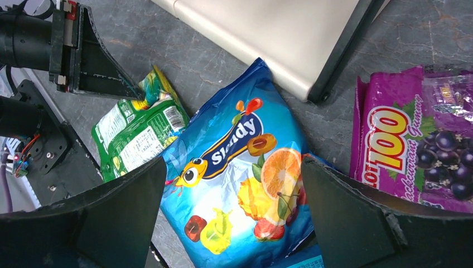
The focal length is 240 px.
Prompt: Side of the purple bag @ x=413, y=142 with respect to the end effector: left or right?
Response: My answer: right.

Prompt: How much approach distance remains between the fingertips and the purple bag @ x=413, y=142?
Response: 3.3 cm in the pointing direction.

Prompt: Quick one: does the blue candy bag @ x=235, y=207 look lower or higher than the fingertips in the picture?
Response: The blue candy bag @ x=235, y=207 is lower in the picture.

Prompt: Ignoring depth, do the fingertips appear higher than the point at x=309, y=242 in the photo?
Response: Yes.

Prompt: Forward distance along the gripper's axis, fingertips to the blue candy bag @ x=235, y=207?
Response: 1.0 cm more.

